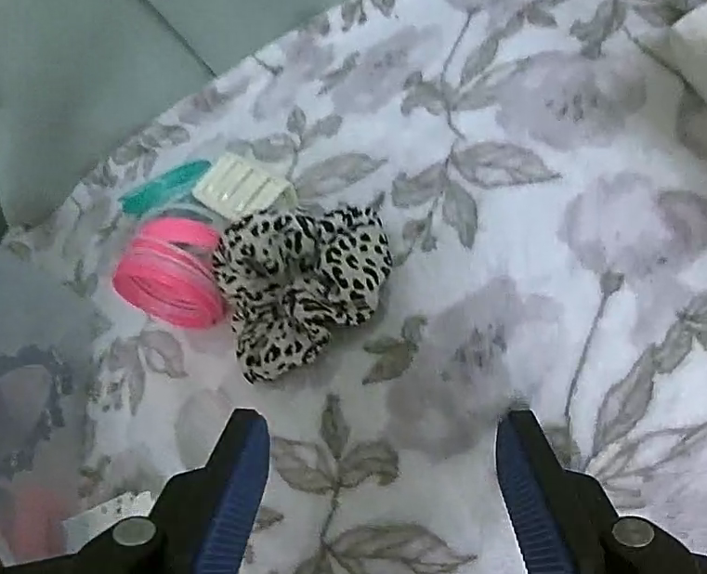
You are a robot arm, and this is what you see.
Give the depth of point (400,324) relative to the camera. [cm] Estimated at 24.2 cm.
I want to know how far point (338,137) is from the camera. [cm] 31.6 cm or so.
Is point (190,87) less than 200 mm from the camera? no
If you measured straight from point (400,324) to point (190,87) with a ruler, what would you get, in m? The distance is about 0.271 m.
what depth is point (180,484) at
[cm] It's about 9.2 cm away.
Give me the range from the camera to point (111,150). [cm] Approximately 44.1 cm.
